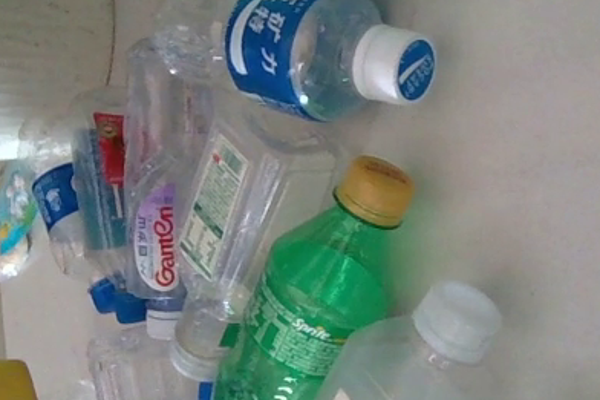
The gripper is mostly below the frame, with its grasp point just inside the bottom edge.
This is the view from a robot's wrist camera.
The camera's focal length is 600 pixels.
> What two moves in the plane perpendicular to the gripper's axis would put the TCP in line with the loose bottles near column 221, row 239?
Left by 2.1 in, then down by 3.4 in.
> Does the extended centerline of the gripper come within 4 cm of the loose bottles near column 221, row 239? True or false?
False.
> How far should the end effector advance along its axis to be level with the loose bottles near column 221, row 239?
7.0 in.
